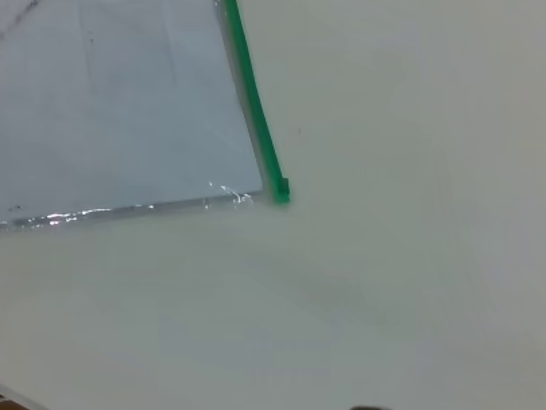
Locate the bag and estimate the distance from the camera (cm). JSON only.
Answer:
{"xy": [84, 86], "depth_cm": 60.1}

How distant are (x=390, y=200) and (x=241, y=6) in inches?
8.28

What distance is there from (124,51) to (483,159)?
0.279 metres

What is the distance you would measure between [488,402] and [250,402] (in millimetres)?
146

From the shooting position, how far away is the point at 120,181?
22.00 inches

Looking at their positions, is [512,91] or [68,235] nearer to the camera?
[68,235]

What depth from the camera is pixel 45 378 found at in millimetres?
474

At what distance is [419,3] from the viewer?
2.289 feet

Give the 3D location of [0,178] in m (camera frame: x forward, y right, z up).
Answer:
(0.548, -0.183, 0.018)

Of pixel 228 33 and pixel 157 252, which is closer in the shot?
pixel 157 252

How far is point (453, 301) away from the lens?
0.540 metres

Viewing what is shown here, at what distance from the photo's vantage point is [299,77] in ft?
2.082

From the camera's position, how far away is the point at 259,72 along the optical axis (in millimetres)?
632

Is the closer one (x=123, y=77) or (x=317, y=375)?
(x=317, y=375)

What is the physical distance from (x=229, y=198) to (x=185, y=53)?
13.7 centimetres

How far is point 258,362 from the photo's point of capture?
1.633 ft

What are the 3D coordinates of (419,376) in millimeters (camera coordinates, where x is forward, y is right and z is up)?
(506, 90, -106)

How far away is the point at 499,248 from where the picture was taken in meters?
0.568
